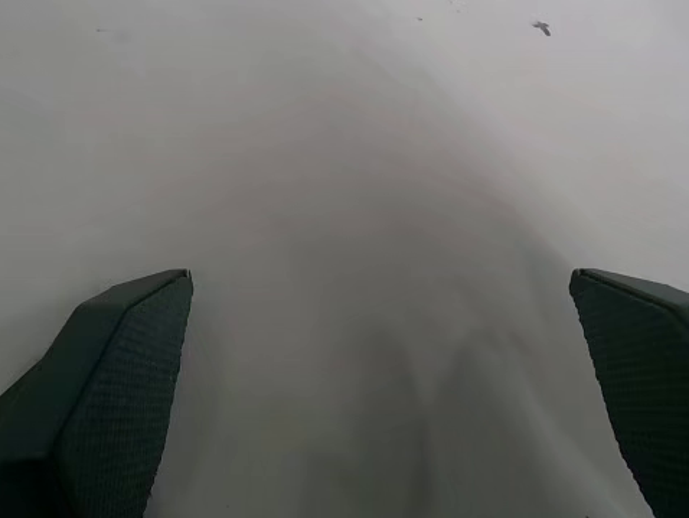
how far away is the spot at pixel [287, 310] from the camera in this shot
In mm, please.
Answer:
Approximately 106 millimetres
Out of the spot at pixel [593, 306] and the spot at pixel [508, 183], which is closer in?
Answer:
The spot at pixel [593, 306]
The spot at pixel [258, 459]: less than 40 millimetres from camera?
Answer:
No
What is the distance between the camera and the spot at pixel [604, 339]? In mm, please.
Answer:
Approximately 93 millimetres
Distance of the spot at pixel [287, 310] relative to the spot at pixel [338, 414]? In mm, please.
Answer:
Approximately 21 millimetres
distance from camera to the spot at pixel [338, 414]? In mm, please.
Answer:
Approximately 97 millimetres
What is the distance between the camera and the spot at pixel [129, 322]? In mm, please.
Answer:
Approximately 76 millimetres
